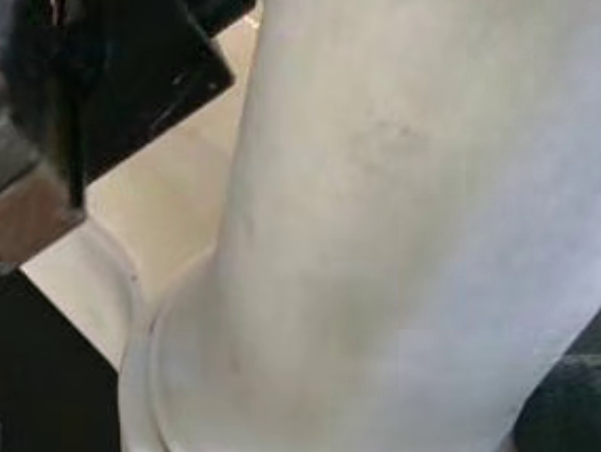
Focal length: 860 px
Operator: Is the camera more than 10 cm away from the surface at 323,201? Yes or no?
Robot: No.
Operator: Depth check: which is nearer the camera, the surface at 420,129 or the surface at 384,436?
Robot: Going with the surface at 420,129.
Operator: Say the depth of the surface at 393,425. Give it in cm.
Robot: That's 8.8 cm.
Operator: Compute the norm of the vector from the surface at 393,425 to the surface at 376,256. Give it in cm.
Robot: approx 2.1 cm
